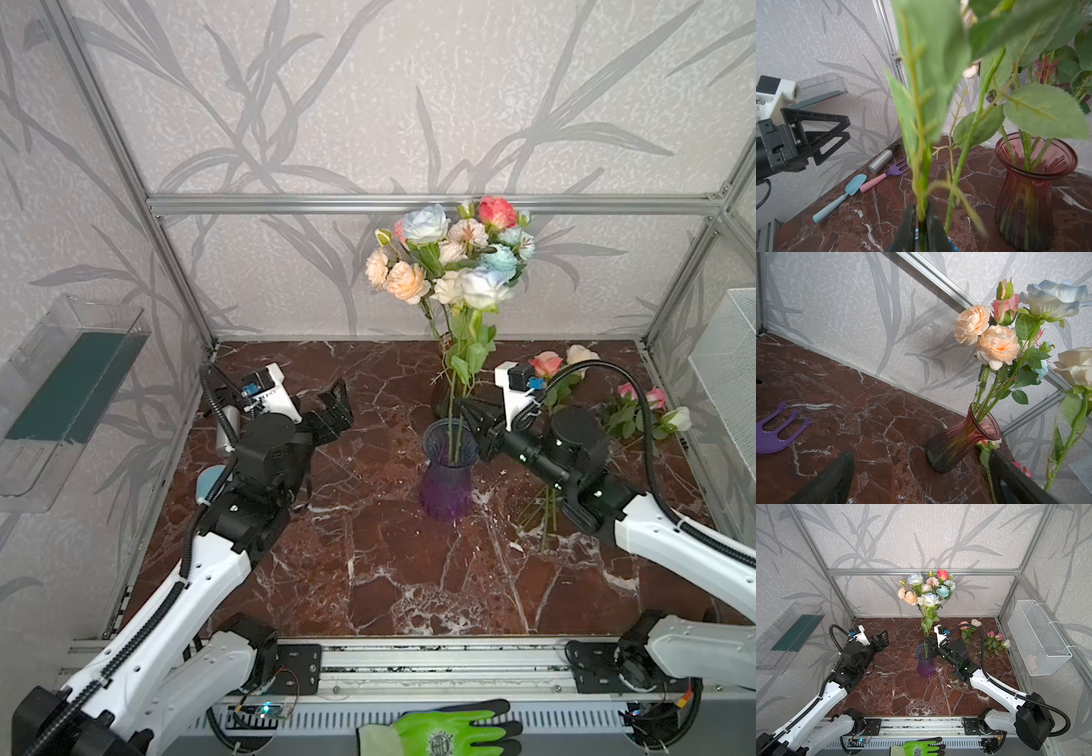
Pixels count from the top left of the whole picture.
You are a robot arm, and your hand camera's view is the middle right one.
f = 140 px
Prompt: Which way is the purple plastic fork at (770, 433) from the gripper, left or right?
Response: left

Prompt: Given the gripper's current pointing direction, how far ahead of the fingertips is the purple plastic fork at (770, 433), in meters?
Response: 0.143

